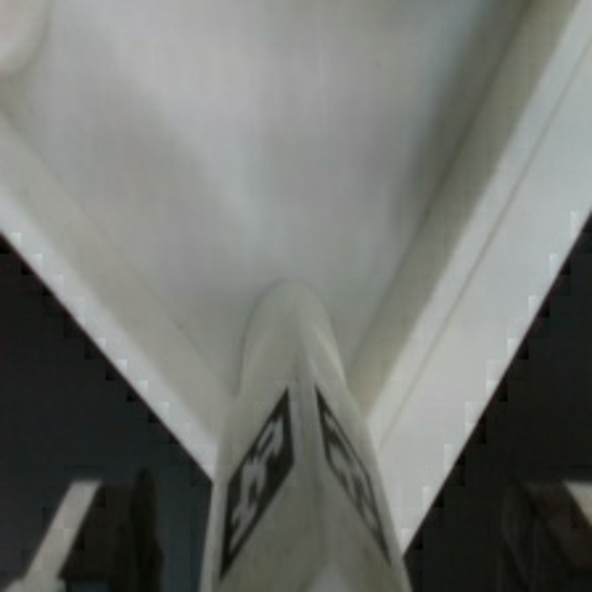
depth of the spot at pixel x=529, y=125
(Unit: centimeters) 11.8 centimeters, roughly.
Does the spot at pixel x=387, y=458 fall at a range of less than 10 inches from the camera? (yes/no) yes
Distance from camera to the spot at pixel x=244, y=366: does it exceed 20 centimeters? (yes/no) no
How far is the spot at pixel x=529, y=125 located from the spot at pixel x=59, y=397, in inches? ~6.4 inches
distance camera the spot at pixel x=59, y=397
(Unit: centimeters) Approximately 15.0 centimeters.
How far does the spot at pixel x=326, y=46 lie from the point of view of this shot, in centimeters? Roughly 13.5 centimeters from the viewpoint.
